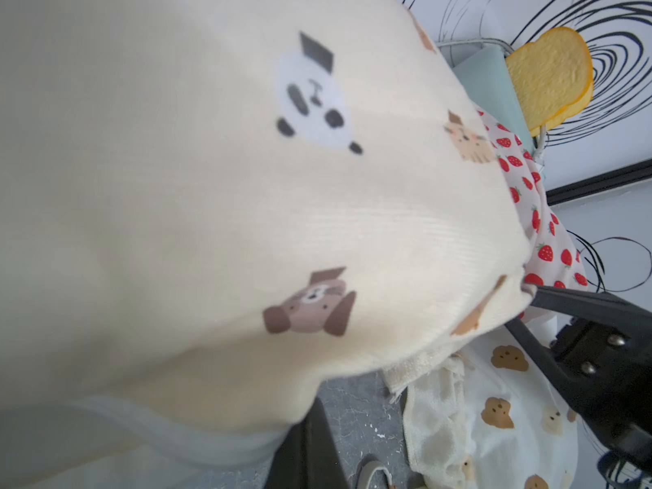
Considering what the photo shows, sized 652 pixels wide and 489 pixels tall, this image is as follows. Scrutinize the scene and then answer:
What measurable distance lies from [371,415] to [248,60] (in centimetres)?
31.4

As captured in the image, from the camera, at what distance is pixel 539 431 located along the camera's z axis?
1.161ft

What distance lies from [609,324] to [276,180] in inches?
8.42

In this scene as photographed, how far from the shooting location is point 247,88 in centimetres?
6.3

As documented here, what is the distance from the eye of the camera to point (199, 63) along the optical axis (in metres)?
0.06

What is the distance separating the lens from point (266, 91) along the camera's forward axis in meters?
0.07

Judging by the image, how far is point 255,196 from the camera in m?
0.06

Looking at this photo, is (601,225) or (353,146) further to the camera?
(601,225)

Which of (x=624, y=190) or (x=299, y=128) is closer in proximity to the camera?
(x=299, y=128)

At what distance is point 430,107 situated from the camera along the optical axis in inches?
4.92

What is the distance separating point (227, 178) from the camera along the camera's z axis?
2.31 inches

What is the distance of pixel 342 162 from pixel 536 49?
1.620ft

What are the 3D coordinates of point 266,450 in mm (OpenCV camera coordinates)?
(-16, 52, 72)

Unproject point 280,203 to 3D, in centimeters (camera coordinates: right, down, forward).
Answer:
(-1.1, -0.9, 6.3)

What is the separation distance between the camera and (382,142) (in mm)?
90

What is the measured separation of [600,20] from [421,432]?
617 millimetres

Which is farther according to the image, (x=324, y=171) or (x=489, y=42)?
(x=489, y=42)
